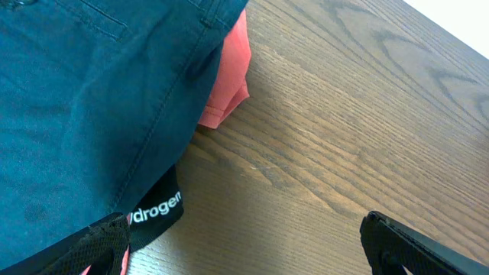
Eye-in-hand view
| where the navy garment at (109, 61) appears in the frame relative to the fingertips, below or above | above |
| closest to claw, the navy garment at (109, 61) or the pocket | the navy garment |
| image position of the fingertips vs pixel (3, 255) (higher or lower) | higher |
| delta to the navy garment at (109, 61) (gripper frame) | 3.9 inches to the left, 1.7 inches up, 4.4 inches forward |
